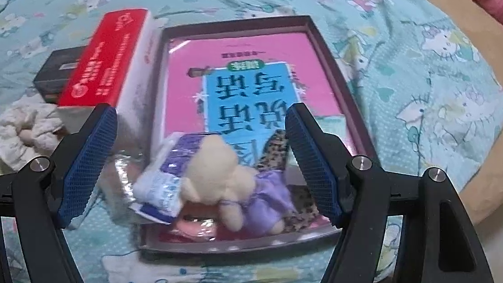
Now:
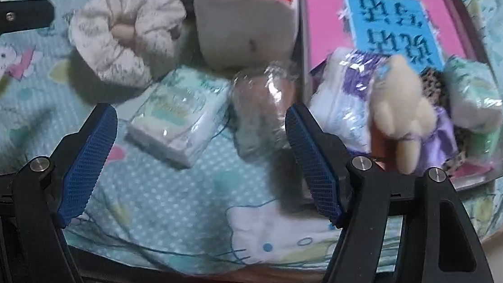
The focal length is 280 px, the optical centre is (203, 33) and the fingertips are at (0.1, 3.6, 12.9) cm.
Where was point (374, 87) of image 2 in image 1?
[186, 165]
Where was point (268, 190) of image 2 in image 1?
[131, 244]
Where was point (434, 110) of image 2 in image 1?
[257, 175]
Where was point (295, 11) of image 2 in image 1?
[123, 114]
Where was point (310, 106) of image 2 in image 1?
[134, 183]
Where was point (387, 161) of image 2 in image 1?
[216, 220]
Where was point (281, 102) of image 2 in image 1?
[128, 181]
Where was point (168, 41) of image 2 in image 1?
[54, 140]
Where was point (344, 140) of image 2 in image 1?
[156, 207]
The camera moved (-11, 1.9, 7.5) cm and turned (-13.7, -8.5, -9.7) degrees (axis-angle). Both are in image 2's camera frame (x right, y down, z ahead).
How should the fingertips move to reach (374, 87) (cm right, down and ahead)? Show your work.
Same point in image 1: (186, 165)
Lens distortion: too large to triangulate
Estimated depth ≈ 16.6 cm
Right of the camera ≈ 11.8 cm
Down from the camera ≈ 3.8 cm
From the fingertips = (right, down, depth) - fingertips = (11.8, 3.8, 16.6) - (0.1, 3.6, 12.9) = (11.7, 0.2, 3.7) cm
Between the fingers? no
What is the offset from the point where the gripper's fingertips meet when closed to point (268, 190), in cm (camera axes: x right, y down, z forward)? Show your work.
Same point in image 1: (131, 244)
Lens distortion: too large to triangulate
Estimated depth ≈ 17.5 cm
Right of the camera ≈ 4.7 cm
Down from the camera ≈ 11.4 cm
From the fingertips = (right, down, depth) - fingertips = (4.7, 11.4, 17.5) - (0.1, 3.6, 12.9) = (4.6, 7.8, 4.6) cm
Between the fingers? no
